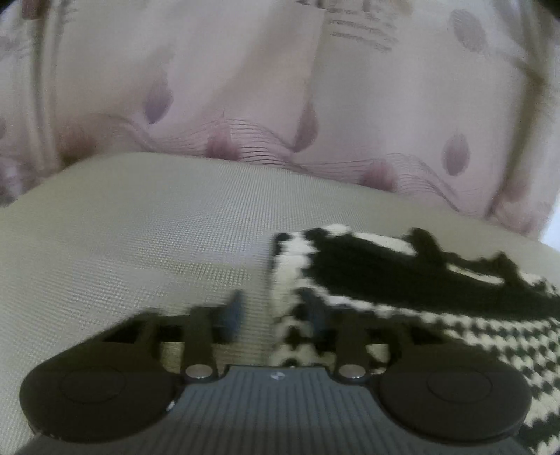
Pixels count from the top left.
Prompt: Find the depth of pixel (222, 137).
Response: Approximately 40.0 centimeters.

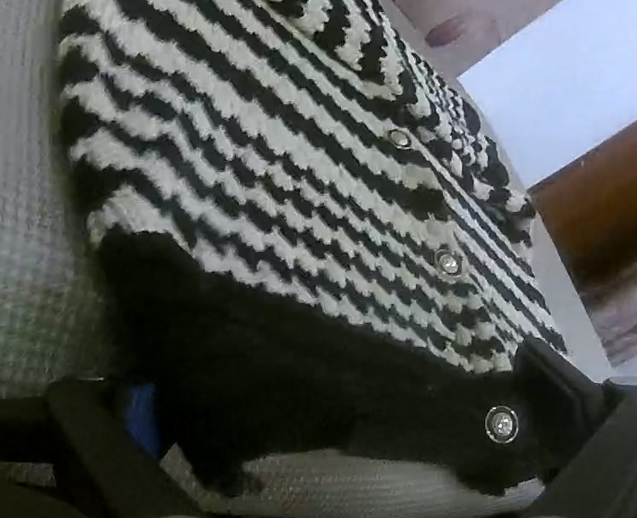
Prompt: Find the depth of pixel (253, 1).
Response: Approximately 30.7 centimeters.

